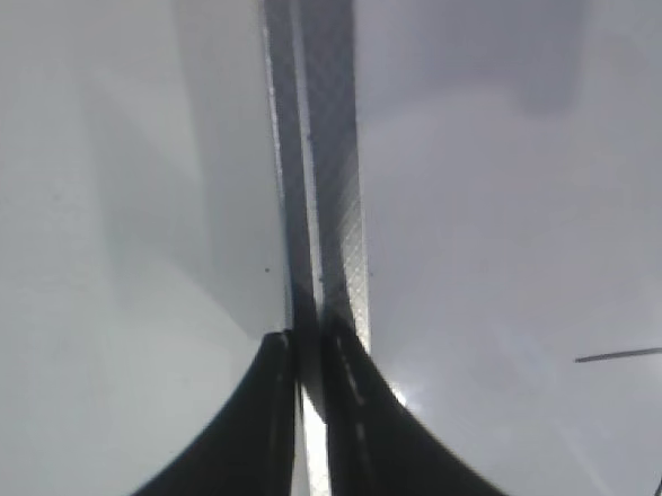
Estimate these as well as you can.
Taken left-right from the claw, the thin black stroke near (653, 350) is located 9 cm right.
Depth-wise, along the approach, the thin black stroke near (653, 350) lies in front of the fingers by 3 cm.
